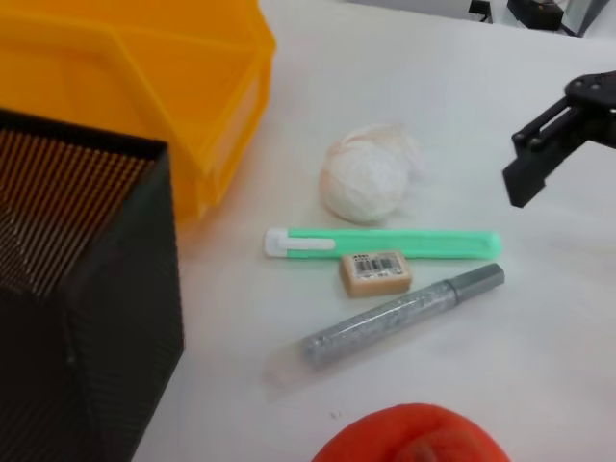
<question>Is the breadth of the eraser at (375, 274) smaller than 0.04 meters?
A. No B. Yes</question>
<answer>B. Yes</answer>
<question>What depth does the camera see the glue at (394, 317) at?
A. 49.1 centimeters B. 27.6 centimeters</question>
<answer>B. 27.6 centimeters</answer>
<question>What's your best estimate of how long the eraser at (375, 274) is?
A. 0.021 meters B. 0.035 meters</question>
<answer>B. 0.035 meters</answer>
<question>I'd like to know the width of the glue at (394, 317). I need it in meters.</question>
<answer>0.014 meters</answer>
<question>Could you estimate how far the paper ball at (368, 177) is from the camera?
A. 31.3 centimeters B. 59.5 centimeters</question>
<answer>A. 31.3 centimeters</answer>
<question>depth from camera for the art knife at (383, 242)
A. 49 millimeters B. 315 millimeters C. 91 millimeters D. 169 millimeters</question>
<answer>B. 315 millimeters</answer>
